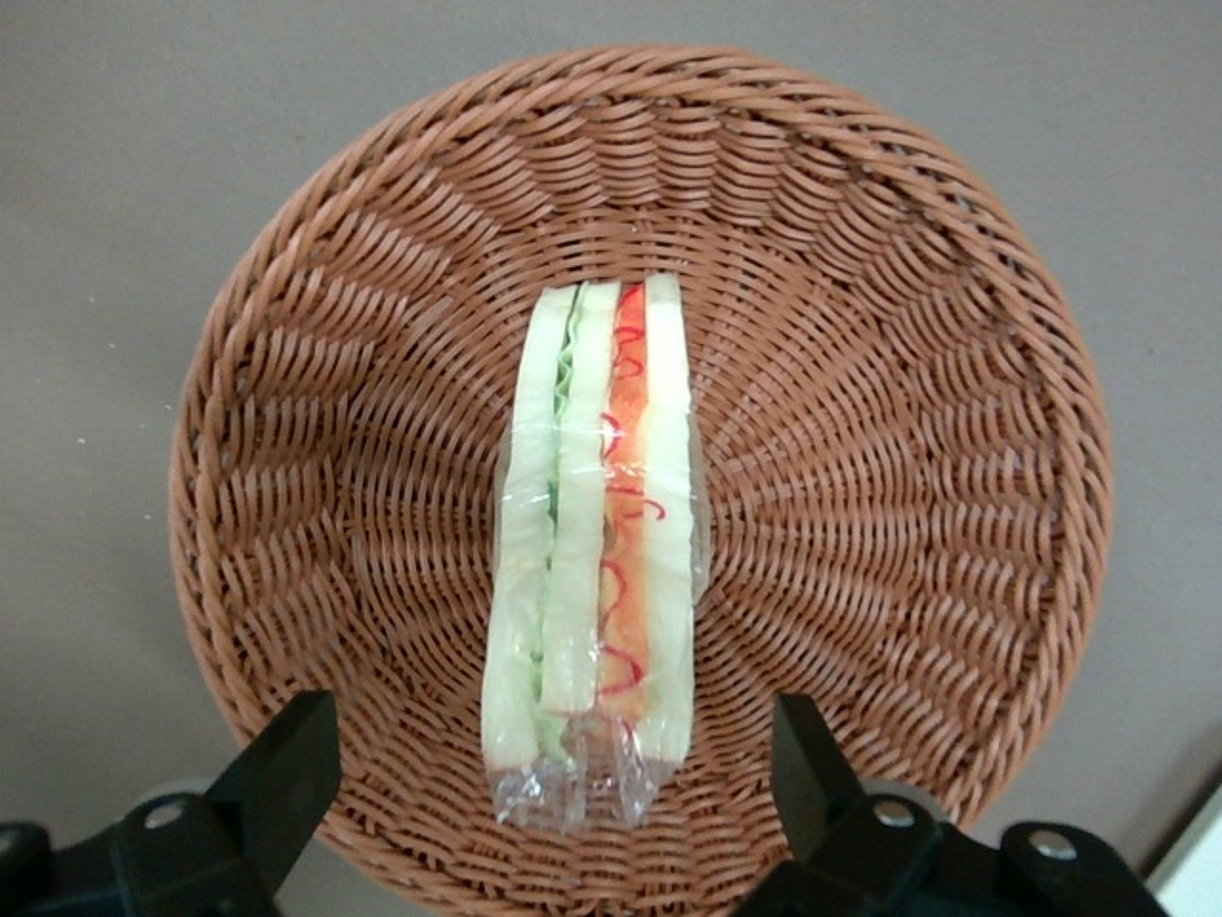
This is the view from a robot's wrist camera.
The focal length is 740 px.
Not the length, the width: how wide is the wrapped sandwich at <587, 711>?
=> About 53 millimetres.
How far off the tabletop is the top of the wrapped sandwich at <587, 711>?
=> It reaches 134 millimetres.
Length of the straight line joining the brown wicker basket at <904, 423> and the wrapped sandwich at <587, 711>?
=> My estimate is 167 millimetres.
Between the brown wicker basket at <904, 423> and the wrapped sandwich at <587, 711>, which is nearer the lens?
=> The wrapped sandwich is nearer the lens.
